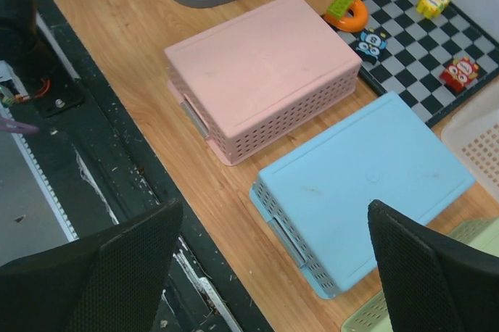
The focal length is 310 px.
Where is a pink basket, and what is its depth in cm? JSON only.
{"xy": [265, 70], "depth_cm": 49.3}
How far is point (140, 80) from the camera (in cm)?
55.9
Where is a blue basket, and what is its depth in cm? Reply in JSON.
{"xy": [378, 157], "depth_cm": 45.4}
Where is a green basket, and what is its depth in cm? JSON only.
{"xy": [491, 235], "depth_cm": 43.0}
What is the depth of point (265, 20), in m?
0.53
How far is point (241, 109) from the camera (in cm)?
46.3
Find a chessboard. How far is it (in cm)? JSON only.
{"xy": [426, 41], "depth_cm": 64.2}
